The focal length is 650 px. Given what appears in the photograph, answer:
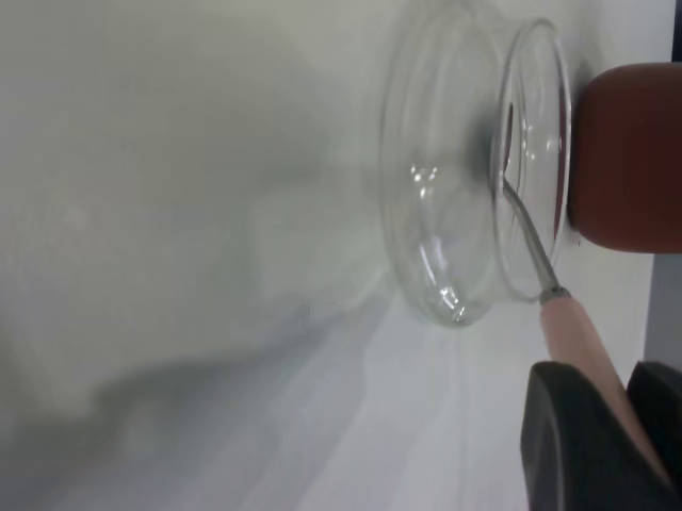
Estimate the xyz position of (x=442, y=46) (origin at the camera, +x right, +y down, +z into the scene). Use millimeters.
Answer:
(25, -57, 171)

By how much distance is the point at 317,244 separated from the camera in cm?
12.9

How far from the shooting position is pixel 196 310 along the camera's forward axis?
0.330 ft

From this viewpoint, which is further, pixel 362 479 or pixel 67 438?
pixel 362 479

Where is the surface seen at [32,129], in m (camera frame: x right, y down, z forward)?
(-0.036, -0.015, 0.074)

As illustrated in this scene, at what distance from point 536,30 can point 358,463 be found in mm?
174

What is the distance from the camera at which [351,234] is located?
14.0 cm

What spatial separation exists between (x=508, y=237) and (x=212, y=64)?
0.531ft

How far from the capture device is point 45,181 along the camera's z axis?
0.250 ft

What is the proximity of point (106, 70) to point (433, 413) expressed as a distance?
0.142m

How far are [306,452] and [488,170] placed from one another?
11.8 centimetres

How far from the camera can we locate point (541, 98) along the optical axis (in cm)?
26.3

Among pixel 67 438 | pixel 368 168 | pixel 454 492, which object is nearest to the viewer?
pixel 67 438

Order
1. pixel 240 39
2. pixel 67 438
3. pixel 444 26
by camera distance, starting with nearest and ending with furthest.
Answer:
pixel 67 438, pixel 240 39, pixel 444 26

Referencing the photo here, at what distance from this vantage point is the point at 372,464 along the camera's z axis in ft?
0.528

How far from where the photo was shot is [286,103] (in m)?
0.115

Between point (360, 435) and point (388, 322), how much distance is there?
2.8 centimetres

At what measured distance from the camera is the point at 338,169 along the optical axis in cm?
13.2

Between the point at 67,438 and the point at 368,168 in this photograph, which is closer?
the point at 67,438

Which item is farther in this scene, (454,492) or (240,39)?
(454,492)

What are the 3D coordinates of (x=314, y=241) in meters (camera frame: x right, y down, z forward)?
(-0.007, -0.004, 0.128)

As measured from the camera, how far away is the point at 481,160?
20.4 cm
